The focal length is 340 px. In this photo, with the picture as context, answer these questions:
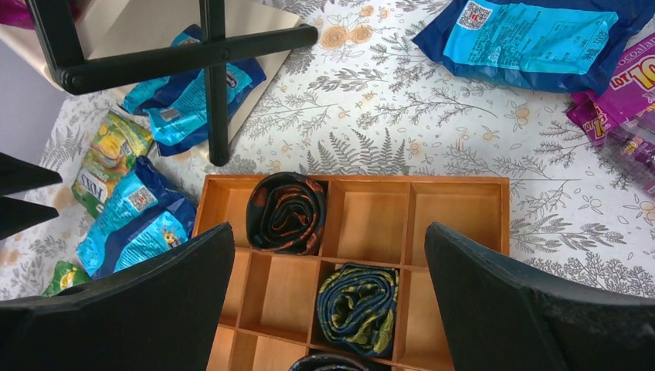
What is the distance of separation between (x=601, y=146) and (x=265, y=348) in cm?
40.0

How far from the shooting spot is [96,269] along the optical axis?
0.46 meters

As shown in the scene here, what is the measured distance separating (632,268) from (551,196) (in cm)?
8.4

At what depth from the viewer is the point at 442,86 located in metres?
0.39

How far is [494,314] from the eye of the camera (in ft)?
0.28

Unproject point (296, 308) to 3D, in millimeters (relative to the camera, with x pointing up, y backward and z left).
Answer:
(-134, -378, 38)

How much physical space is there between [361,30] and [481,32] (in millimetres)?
164

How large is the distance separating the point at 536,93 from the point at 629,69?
0.246ft

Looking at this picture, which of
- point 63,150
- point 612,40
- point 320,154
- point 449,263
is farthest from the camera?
point 63,150

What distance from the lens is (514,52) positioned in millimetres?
333

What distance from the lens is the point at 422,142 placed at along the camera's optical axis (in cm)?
38.4

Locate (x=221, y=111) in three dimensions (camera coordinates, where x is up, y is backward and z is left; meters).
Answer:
(0.100, -0.428, 0.140)

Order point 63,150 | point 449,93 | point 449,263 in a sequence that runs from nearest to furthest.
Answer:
point 449,263 → point 449,93 → point 63,150

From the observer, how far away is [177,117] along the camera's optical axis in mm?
435

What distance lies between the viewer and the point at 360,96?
0.43 metres

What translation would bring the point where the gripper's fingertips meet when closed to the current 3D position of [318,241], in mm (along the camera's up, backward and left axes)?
(-31, -169, 11)

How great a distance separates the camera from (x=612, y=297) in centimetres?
6.5

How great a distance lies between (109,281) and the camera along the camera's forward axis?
0.08 metres

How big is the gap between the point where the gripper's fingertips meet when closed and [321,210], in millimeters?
176

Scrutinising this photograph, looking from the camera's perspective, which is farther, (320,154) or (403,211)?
(320,154)

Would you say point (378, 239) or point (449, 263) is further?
point (378, 239)

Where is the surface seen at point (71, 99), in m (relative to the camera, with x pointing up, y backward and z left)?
(0.185, -0.680, 0.534)

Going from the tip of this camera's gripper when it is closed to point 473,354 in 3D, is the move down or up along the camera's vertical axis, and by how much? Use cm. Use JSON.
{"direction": "down", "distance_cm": 3.1}

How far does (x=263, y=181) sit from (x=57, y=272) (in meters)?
0.41

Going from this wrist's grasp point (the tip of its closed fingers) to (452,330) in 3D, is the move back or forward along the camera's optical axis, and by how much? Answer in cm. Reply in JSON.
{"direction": "back", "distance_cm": 3.2}

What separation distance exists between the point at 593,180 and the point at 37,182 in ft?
1.88
